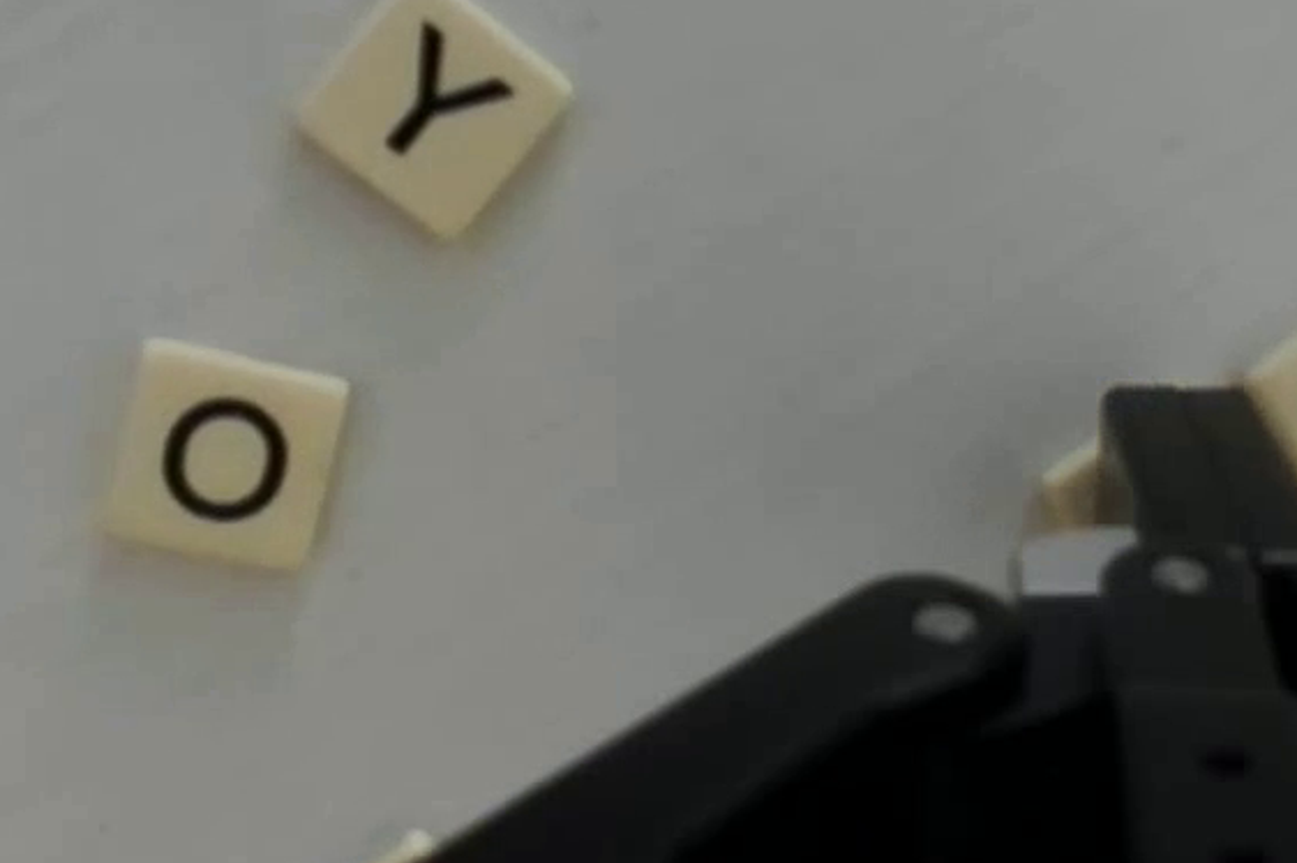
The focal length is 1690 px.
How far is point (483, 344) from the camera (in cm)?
16.3
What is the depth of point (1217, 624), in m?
0.12
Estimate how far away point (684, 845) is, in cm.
9.7
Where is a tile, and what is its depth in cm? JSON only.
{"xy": [439, 102], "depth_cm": 15.4}
